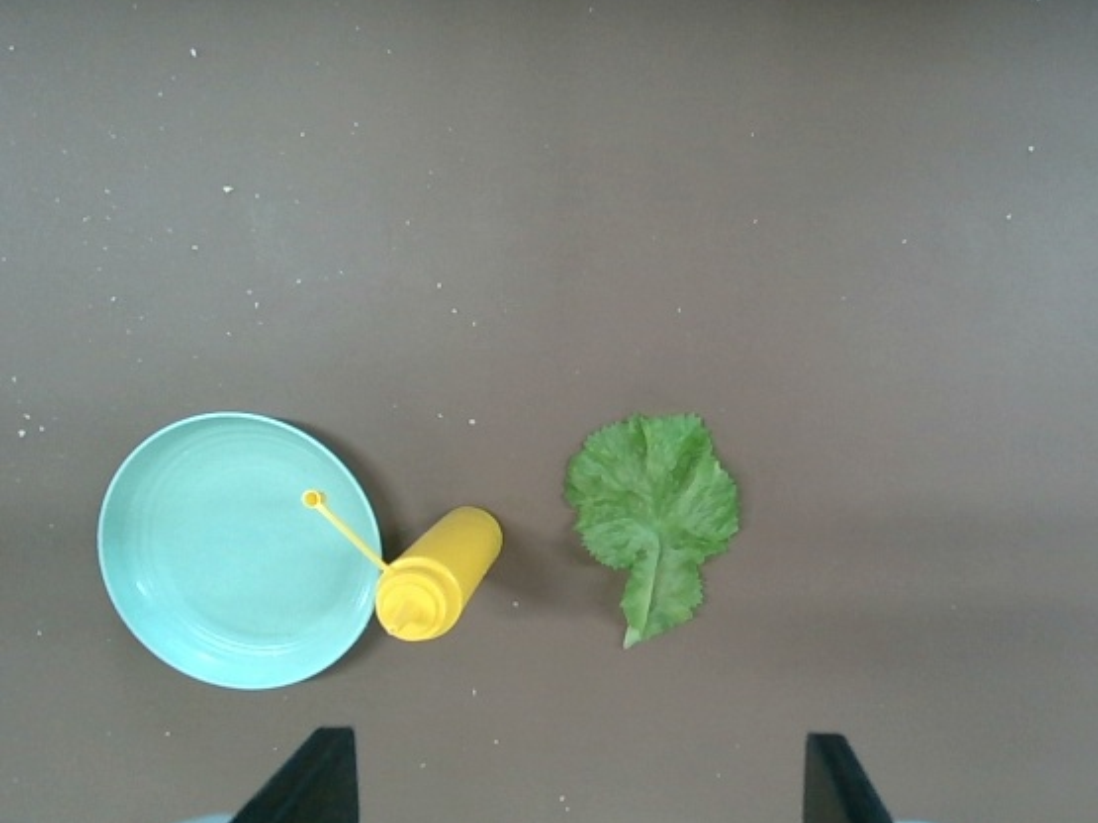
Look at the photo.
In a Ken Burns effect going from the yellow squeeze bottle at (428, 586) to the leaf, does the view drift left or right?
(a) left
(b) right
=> (b) right
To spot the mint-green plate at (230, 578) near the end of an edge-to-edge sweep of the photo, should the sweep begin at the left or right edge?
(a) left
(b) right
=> (b) right
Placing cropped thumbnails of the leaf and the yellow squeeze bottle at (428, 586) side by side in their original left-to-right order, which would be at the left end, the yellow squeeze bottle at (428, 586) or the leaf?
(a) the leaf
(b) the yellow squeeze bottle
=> (b) the yellow squeeze bottle
